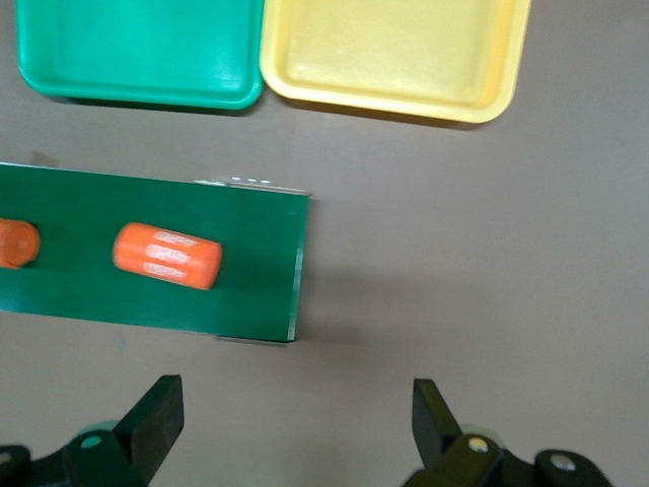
| wrist image vertical delta from the tool axis to the green tray at column 77, row 210 | Up 7 cm |
| lateral correction for the green tray at column 77, row 210 | Left |
| the green tray at column 77, row 210 depth value | 38 cm |
